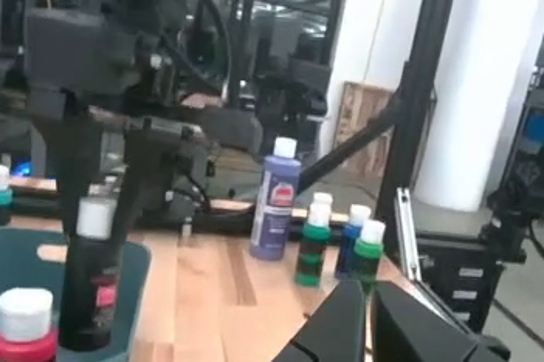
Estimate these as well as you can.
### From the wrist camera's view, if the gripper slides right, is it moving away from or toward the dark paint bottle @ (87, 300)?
away from

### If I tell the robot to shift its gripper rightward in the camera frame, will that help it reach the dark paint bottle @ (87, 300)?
no

